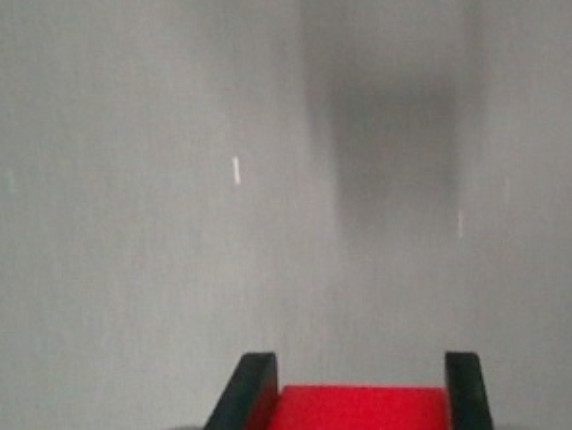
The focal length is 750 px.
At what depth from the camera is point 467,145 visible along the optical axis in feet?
0.72

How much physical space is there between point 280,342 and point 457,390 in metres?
0.11

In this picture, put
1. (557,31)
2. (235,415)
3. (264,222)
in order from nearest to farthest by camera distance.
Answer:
(235,415) → (557,31) → (264,222)

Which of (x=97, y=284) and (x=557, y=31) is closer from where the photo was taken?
(x=557, y=31)

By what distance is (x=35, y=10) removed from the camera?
0.689ft

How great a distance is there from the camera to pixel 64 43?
21.3cm

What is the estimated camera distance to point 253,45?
0.21 metres

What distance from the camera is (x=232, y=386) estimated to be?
5.93 inches

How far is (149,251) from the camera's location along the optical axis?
0.23 m

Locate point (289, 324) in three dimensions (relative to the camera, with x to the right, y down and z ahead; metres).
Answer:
(0.002, 0.034, 0.243)

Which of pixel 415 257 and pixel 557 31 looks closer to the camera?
pixel 557 31

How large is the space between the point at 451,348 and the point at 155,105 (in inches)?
4.79

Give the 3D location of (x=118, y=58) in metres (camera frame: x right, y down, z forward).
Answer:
(-0.046, -0.044, 0.214)

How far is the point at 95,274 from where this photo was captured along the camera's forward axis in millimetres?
238

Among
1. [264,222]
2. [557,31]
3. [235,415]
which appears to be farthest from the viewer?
[264,222]

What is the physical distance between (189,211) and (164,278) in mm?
23

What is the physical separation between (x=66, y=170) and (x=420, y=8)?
113 millimetres

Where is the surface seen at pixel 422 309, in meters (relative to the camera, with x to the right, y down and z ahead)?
(0.044, 0.030, 0.240)

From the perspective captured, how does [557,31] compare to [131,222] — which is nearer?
[557,31]

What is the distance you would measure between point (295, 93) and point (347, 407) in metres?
0.10

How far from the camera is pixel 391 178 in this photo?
0.738 ft

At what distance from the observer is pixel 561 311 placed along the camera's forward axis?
0.788 feet

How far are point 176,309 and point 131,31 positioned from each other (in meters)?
0.09
